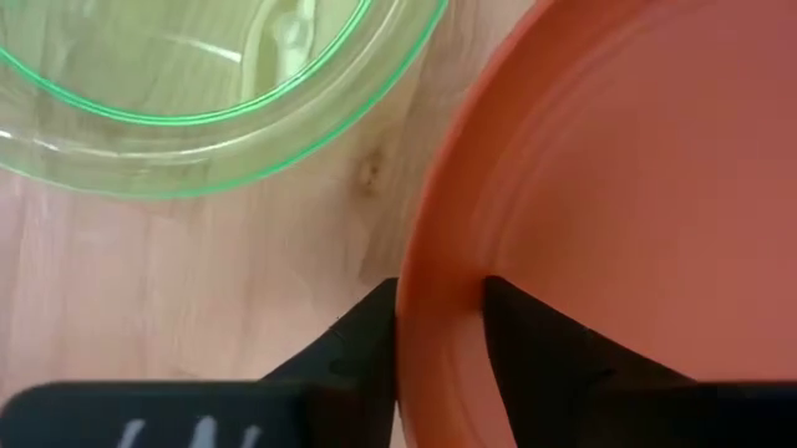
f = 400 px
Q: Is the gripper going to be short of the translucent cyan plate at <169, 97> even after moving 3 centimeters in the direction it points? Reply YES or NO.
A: NO
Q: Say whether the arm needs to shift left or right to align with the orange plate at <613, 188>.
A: right
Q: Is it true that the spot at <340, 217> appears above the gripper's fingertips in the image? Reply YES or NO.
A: YES
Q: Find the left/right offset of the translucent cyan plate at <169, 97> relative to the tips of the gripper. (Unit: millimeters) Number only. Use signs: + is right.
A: -71
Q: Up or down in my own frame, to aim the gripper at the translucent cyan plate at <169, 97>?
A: up
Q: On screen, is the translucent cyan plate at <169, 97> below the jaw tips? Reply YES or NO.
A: NO
